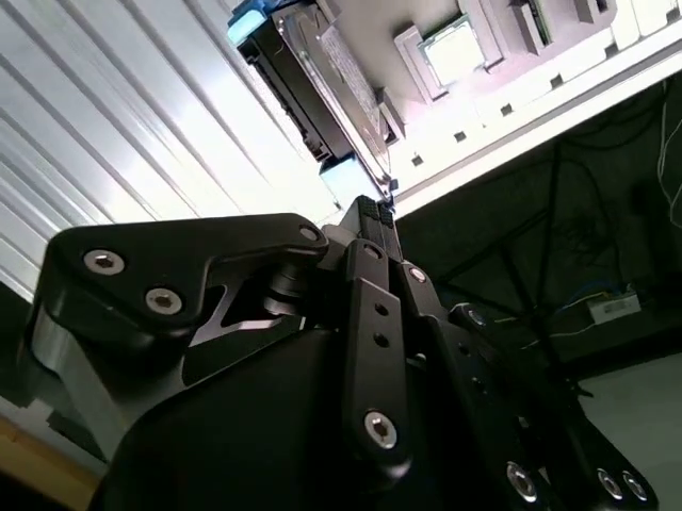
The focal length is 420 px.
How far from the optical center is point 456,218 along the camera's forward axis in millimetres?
1300

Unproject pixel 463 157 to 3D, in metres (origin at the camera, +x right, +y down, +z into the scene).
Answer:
(0.105, -0.082, 0.357)

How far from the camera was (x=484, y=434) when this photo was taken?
7.3cm

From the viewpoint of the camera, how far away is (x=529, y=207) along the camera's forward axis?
1.260 m

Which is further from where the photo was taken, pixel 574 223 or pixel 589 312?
pixel 589 312

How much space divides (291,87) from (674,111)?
132.7 centimetres

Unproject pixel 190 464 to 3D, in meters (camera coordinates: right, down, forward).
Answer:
(-0.020, 0.028, 0.055)

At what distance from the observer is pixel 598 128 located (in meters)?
1.135

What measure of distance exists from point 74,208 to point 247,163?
0.187 m

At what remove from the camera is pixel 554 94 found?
1.064ft

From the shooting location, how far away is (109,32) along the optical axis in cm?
32.0

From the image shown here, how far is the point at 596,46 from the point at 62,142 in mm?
443

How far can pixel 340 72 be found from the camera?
0.224 m

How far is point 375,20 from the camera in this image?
29.7 cm

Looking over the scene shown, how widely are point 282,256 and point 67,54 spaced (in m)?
0.342

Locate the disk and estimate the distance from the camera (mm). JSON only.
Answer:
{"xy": [321, 80], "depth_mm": 187}

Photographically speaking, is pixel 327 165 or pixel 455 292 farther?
pixel 455 292

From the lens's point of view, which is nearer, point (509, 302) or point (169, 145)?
point (169, 145)
